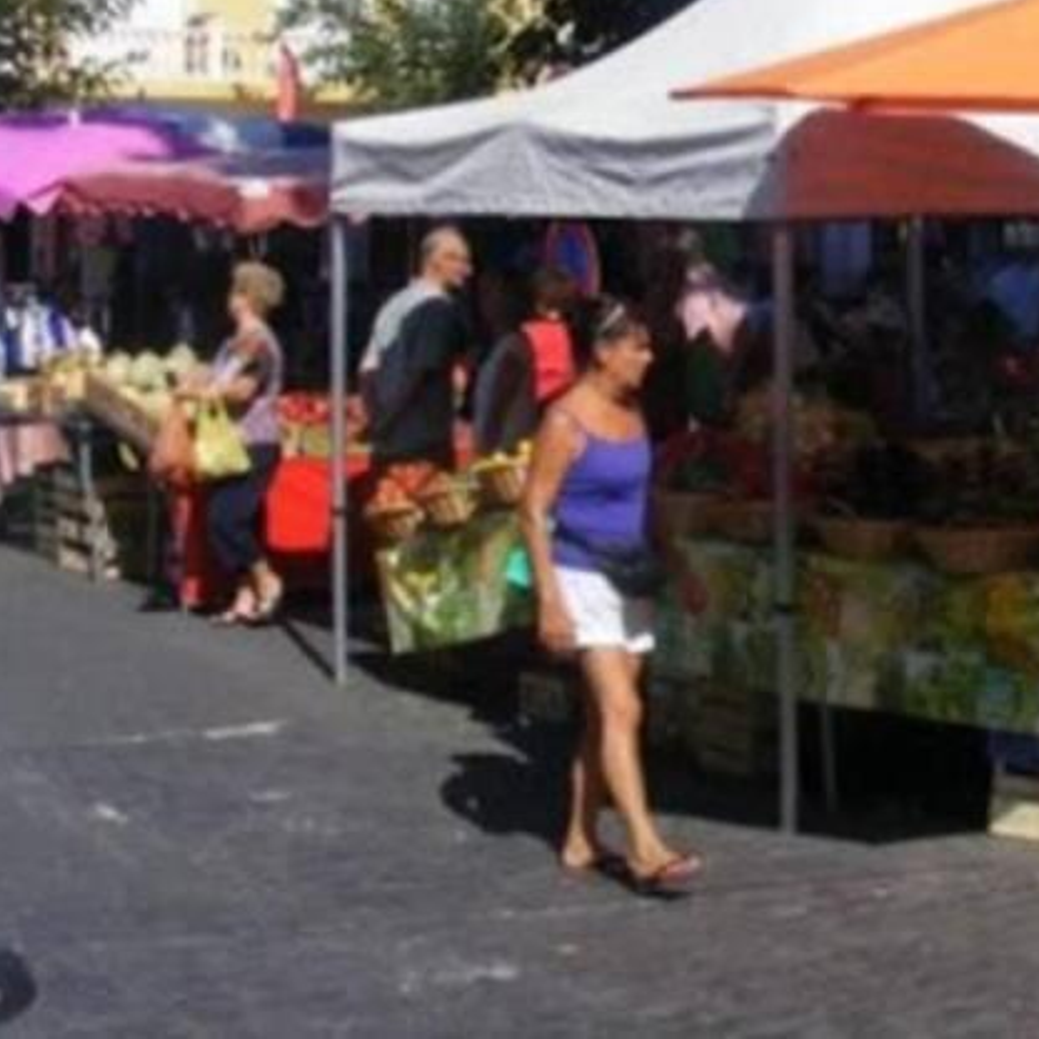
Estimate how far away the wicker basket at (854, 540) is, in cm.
939.1
